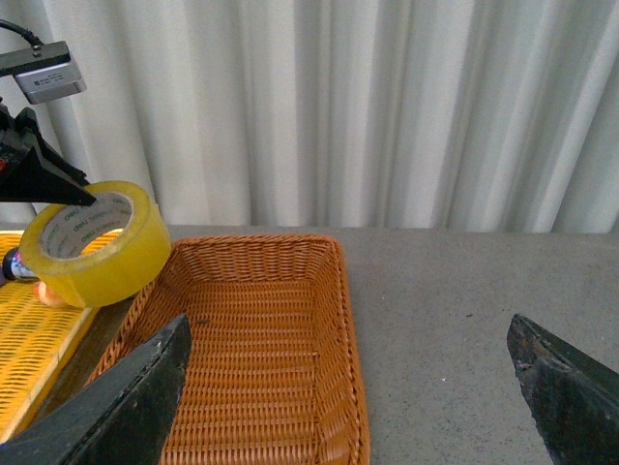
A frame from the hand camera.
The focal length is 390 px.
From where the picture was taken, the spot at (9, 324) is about 482 mm away.
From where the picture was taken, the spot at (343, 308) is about 424 mm away.
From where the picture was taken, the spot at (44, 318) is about 491 mm away.
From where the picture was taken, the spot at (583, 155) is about 644 mm away.
